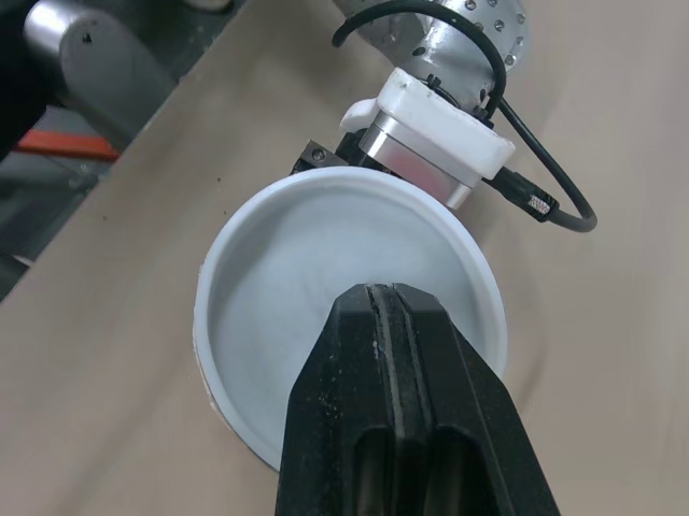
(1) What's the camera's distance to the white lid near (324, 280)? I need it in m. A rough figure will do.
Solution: 0.10 meters
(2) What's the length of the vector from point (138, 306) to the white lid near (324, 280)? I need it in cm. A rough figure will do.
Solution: 15 centimeters
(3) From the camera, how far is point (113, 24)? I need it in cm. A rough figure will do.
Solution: 33 centimeters
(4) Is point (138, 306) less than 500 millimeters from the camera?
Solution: Yes
